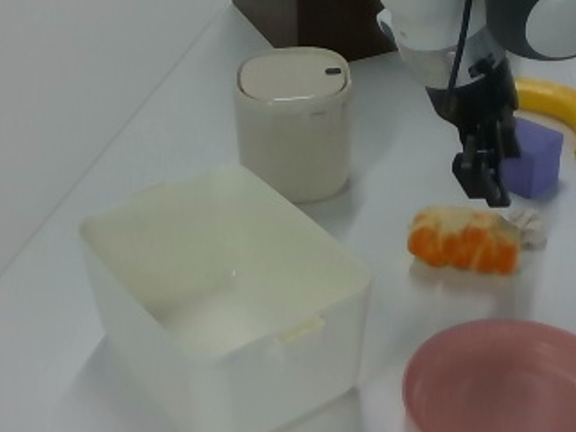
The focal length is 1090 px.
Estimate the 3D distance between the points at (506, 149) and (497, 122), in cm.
9.9
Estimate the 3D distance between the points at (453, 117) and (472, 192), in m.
0.084
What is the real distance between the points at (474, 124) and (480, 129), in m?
0.010
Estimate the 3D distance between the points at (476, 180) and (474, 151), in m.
0.027
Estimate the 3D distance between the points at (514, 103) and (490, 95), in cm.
12.3
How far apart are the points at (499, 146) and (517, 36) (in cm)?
23.0
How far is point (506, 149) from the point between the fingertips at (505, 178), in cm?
3.0
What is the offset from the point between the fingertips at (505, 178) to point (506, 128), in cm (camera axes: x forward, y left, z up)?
-1.8, 0.3, 4.8
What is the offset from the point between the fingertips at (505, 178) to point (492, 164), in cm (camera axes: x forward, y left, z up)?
-6.6, 2.9, 1.1
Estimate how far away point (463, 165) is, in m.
0.982
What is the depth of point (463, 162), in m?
0.983
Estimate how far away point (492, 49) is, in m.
0.917
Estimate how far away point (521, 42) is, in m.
0.797
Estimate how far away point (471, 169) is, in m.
0.979
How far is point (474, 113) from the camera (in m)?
0.964
